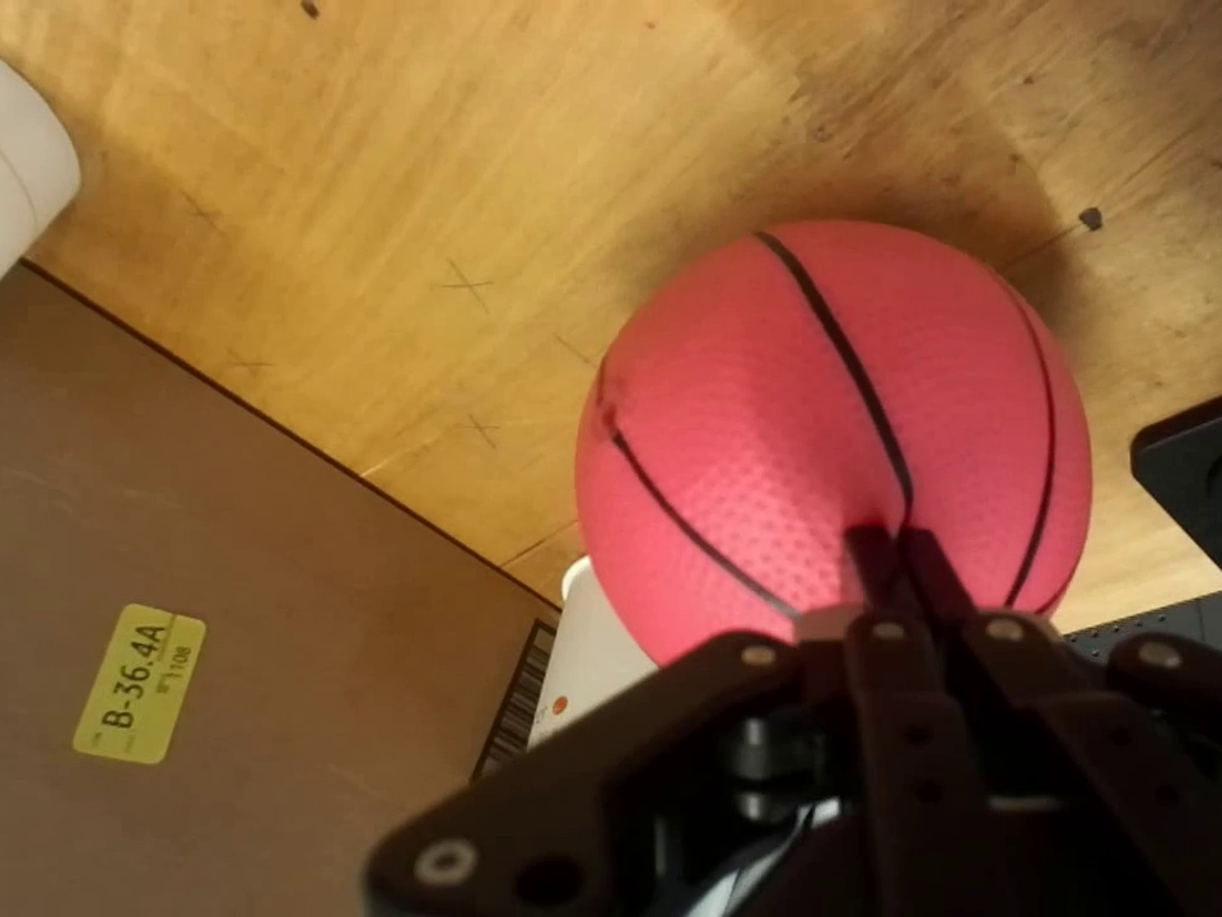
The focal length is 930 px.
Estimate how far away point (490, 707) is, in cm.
38.0
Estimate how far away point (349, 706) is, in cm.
34.0
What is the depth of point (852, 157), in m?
0.223
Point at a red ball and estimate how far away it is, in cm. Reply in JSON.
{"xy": [836, 390], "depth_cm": 16.8}
